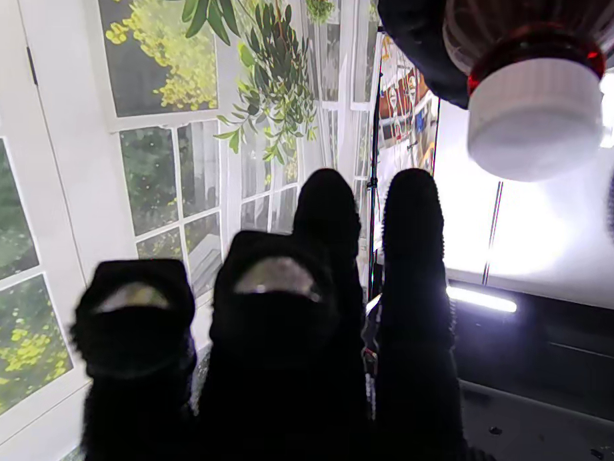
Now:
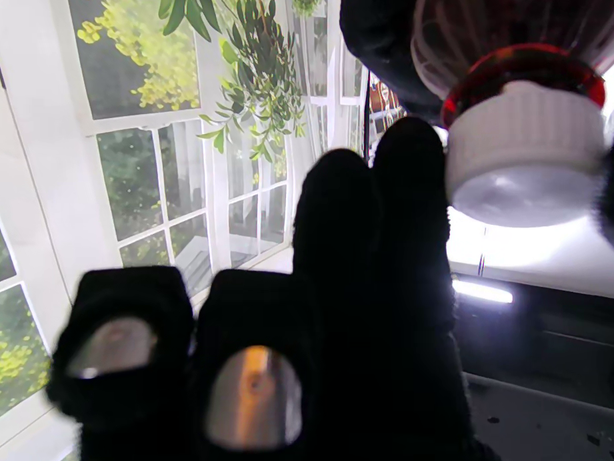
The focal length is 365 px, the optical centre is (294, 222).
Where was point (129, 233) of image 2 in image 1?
[146, 228]
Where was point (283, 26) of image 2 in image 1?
[297, 32]
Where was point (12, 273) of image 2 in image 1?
[35, 263]
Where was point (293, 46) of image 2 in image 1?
[306, 51]
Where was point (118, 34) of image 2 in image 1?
[143, 35]
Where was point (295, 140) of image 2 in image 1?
[307, 143]
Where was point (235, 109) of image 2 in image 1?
[250, 110]
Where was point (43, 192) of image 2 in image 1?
[67, 185]
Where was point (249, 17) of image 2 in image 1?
[266, 22]
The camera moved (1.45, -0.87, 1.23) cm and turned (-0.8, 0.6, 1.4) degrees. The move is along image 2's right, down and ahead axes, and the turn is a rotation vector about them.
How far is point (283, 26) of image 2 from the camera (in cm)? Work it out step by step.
Match in image 1: (297, 32)
Lens distortion: small
With the camera's turn undone = (297, 32) rotated by (0.8, -0.6, -1.4) degrees = (288, 25)
Disparity in x = 288 - 283 = 5 px, too small to triangulate
Depth by eye ≈ 82.4 cm
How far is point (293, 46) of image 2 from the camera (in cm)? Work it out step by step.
Match in image 1: (306, 51)
Lens distortion: small
With the camera's turn undone = (306, 51) rotated by (0.8, -0.6, -1.4) degrees = (298, 45)
Disparity in x = 298 - 293 = 5 px, too small to triangulate
Depth by eye ≈ 87.0 cm
